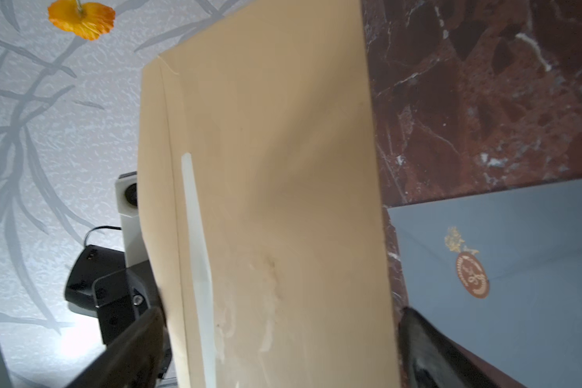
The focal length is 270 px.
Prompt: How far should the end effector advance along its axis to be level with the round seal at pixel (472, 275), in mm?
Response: 81 mm

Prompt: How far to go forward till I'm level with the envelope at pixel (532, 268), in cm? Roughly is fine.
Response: 5 cm

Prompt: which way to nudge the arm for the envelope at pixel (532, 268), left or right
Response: right

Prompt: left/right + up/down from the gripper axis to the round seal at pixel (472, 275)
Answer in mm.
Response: right by 142 mm, then down by 66 mm

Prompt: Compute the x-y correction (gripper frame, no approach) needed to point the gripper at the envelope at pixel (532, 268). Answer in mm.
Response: right by 142 mm, then down by 26 mm

